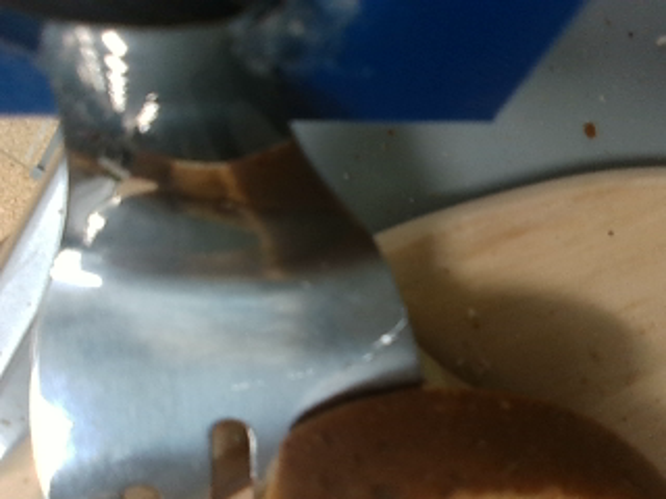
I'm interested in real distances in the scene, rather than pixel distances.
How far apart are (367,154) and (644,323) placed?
0.052 metres

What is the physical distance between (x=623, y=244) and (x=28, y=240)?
99 mm

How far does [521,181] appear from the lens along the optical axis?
0.363 feet

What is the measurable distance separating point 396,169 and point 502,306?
0.029 meters

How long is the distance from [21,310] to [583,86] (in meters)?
0.105

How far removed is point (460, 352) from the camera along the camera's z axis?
10.0 centimetres

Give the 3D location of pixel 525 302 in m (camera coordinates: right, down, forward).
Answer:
(0.028, 0.009, 0.099)

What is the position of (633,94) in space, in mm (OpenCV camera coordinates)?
(49, -26, 108)

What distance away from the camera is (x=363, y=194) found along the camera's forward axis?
0.361 ft

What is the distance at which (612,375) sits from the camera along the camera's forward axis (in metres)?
0.103

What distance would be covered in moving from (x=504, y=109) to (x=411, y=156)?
0.68 inches

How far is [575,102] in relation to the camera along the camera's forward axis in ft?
0.354

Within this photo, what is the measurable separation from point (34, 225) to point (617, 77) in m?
0.103

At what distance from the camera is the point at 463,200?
4.36 inches

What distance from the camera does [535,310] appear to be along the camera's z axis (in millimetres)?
99

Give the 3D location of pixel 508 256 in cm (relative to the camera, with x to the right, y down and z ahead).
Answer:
(2.5, 0.2, 9.7)

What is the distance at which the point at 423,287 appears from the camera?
0.320 ft

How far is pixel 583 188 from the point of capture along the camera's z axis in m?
0.096
